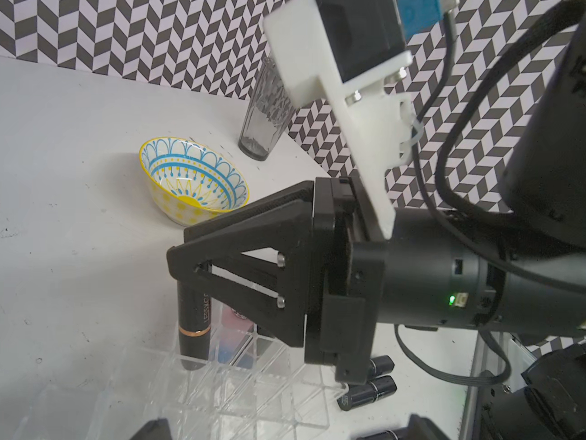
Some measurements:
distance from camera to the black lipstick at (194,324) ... 17.7 centimetres
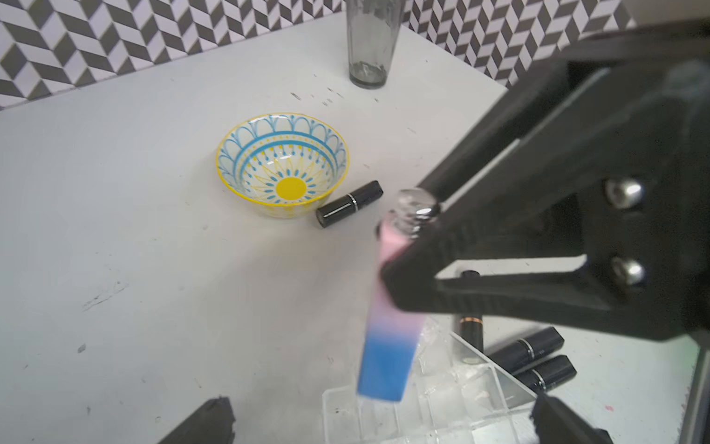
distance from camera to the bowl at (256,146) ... 33.1 centimetres
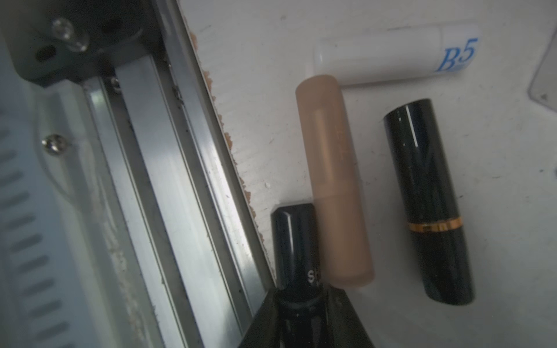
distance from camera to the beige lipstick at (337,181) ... 8.6 centimetres
